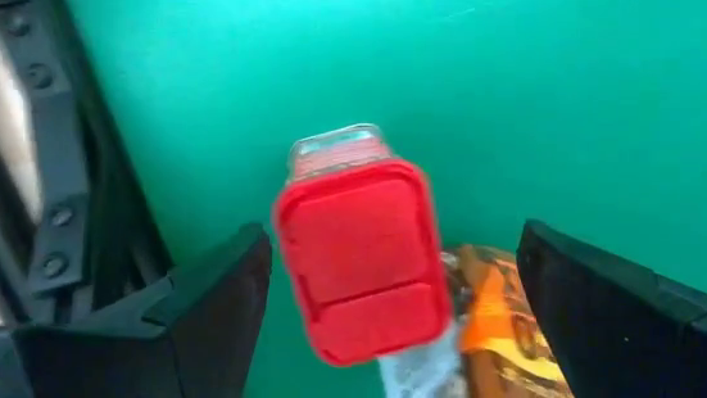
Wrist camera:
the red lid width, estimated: 47 millimeters
